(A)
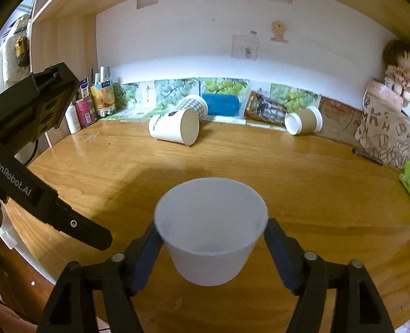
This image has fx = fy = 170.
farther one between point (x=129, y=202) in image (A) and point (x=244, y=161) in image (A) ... point (x=244, y=161) in image (A)
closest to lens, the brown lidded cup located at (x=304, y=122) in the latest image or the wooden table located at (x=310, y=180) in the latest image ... the wooden table
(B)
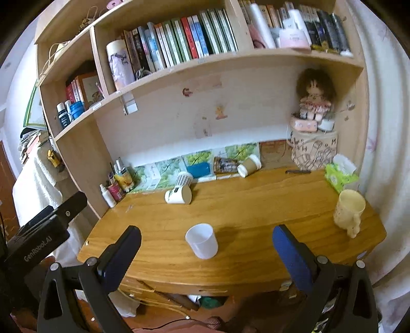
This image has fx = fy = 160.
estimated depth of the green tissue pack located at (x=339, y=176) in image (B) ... 0.400 meters
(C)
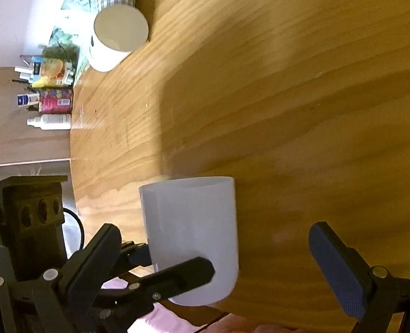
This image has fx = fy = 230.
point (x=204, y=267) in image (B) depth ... 0.363 meters
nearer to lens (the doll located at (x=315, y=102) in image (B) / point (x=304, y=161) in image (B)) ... the doll located at (x=315, y=102) in image (B)
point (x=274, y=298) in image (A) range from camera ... 0.117 meters
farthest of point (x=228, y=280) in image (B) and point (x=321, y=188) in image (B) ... point (x=321, y=188) in image (B)
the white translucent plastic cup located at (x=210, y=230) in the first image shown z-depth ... 0.121 meters
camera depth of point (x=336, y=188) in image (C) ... 0.116 meters
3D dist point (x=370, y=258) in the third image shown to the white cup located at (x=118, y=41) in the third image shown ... 0.304 meters
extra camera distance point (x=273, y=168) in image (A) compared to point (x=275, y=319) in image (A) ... 0.177 meters
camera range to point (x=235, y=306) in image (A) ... 0.116 meters
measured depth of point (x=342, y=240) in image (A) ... 0.153 meters
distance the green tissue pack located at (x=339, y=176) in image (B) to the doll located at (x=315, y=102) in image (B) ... 0.292 meters
